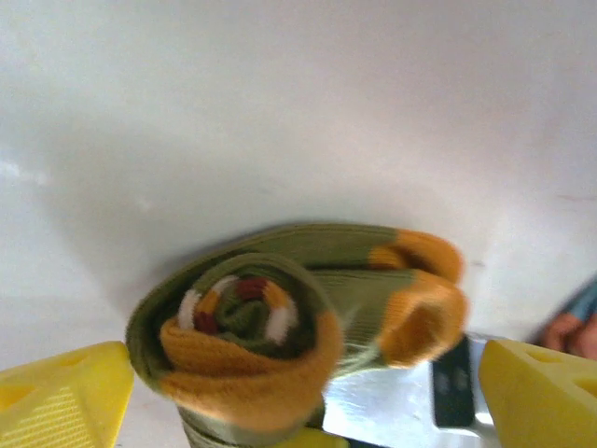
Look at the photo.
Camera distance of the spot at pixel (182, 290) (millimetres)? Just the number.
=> 123
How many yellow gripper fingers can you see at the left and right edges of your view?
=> Two
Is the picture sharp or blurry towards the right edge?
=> Blurry
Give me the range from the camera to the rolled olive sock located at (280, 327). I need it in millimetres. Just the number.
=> 112
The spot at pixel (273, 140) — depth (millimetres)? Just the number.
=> 114
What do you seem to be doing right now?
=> You seem to be reaching to pick up a rolled sock from a white surface.
